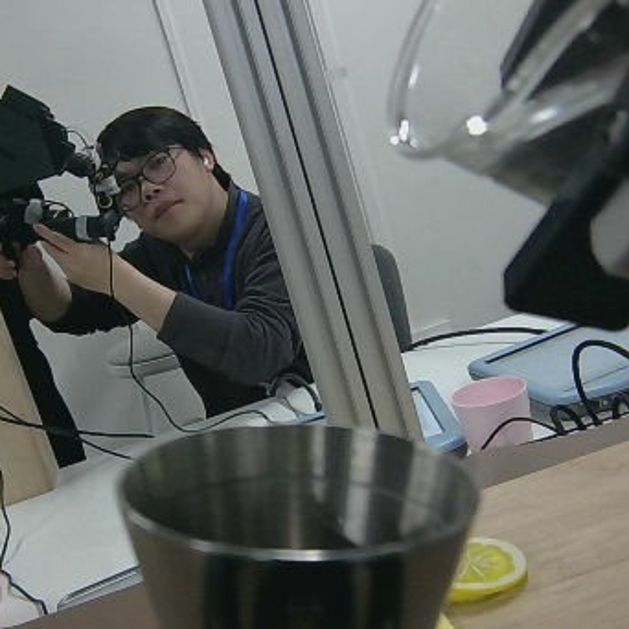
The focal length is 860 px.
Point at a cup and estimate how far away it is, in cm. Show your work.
Pixel: (486, 401)
Endpoints: (458, 418), (528, 406)
Size in pixels = sqrt((528 - 458)**2 + (418 - 406)**2) = 71 px
Actual size ~ 6.8 cm
Depth = focal length * actual size / size in pixels = 860 * 6.8 / 71 = 82.4 cm
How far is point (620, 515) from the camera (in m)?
0.501
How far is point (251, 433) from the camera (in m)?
0.216
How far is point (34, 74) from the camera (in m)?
2.381
